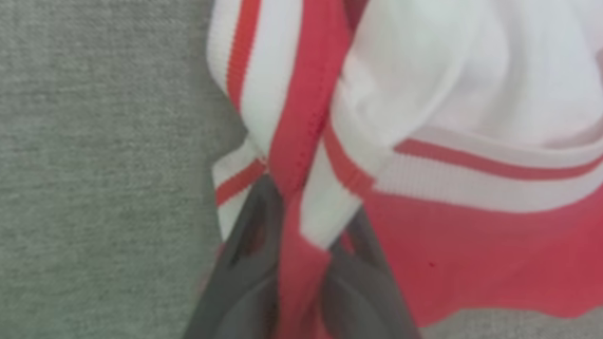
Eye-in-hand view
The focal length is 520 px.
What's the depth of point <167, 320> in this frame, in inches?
The depth is 4.7 inches.
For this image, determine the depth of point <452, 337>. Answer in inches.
It's roughly 5.8 inches from the lens.
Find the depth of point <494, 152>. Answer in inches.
4.3 inches.
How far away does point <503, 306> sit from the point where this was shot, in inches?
It's 5.8 inches away.
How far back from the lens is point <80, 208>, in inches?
Point <80, 208> sits about 4.5 inches away.
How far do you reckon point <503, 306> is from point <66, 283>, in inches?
About 4.5 inches, straight-line.
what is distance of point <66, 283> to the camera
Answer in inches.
Point <66, 283> sits about 4.5 inches away.
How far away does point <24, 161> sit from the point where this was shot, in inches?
It's about 4.4 inches away.
